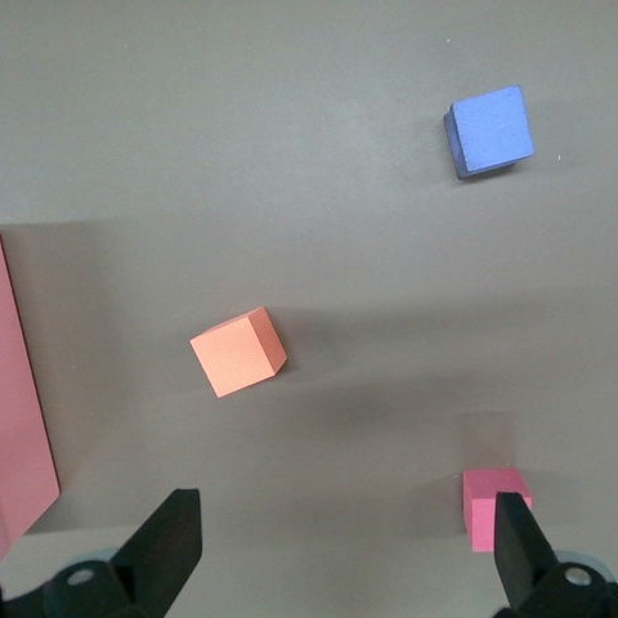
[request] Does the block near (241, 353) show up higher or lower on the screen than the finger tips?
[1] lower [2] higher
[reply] 2
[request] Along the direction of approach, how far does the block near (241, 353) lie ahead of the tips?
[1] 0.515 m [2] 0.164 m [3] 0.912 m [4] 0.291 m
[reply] 4
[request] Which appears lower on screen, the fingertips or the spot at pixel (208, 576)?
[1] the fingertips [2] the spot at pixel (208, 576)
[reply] 2
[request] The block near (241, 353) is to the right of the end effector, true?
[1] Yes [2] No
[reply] 2
